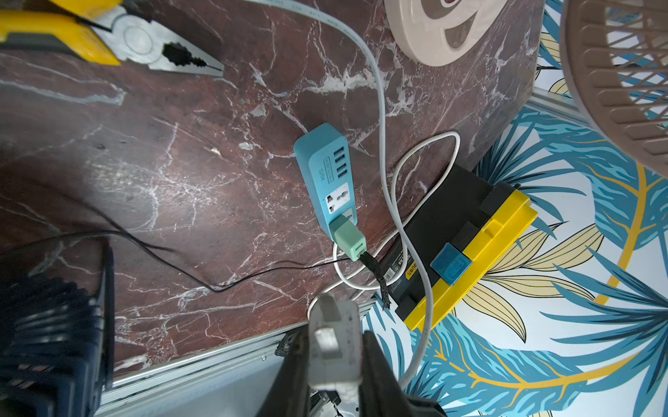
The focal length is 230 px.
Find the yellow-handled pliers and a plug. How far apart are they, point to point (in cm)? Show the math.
Yellow-handled pliers: pixel (135, 39), depth ≈ 12.4 cm
Plug: pixel (349, 238), depth ≈ 29.2 cm
Offset across the image ≈ 17.3 cm
Depth offset = 29.2 − 12.4 = 16.8 cm
Distance = √(offset across the image² + depth offset²) = √(17.3² + 16.8²) = 24.1 cm
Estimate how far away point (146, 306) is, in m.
0.247
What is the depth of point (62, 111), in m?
0.134
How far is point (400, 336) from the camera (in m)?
0.769
